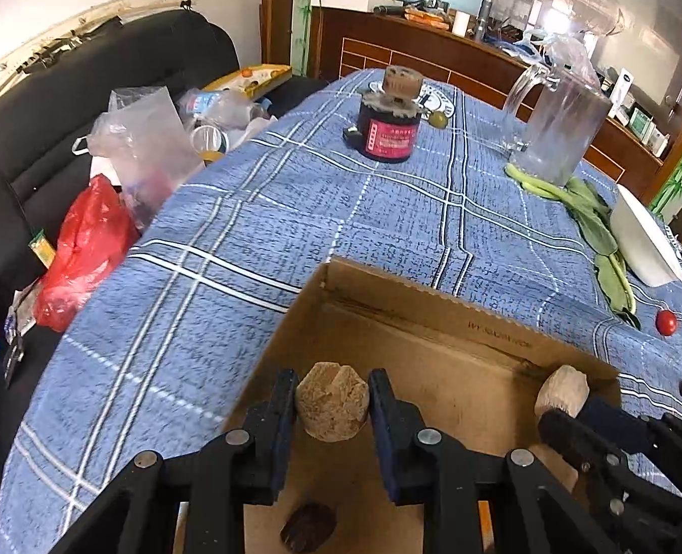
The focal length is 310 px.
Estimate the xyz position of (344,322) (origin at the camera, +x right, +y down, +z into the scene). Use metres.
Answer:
(0.002, 0.026, 0.174)

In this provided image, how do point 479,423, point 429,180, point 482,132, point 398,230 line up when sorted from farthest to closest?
point 482,132, point 429,180, point 398,230, point 479,423

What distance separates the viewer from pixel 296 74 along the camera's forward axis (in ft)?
3.751

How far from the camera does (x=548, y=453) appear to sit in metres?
0.134

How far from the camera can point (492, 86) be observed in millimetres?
657

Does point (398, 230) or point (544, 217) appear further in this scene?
point (544, 217)

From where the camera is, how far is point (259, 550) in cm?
9.6

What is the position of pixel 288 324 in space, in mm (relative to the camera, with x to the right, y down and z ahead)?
(-23, 21, 135)

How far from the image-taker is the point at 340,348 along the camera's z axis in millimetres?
164

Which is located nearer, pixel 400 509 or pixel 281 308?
pixel 400 509

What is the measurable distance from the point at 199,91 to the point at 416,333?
2.834 ft

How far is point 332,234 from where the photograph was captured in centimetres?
19.2

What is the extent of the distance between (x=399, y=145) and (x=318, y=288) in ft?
0.582

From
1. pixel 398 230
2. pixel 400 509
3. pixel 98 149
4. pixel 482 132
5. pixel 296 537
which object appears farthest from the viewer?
pixel 98 149

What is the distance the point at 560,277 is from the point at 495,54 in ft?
2.423

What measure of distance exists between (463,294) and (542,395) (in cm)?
8.6

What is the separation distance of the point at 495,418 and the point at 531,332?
2.10 inches

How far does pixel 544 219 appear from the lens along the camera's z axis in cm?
26.6

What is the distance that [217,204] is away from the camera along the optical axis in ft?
0.671

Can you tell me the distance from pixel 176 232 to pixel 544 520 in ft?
0.762

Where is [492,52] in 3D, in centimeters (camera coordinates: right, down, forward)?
(40.1, -60.4, 58.6)

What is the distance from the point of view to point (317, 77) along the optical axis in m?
1.003

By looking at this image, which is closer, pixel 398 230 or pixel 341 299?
pixel 341 299
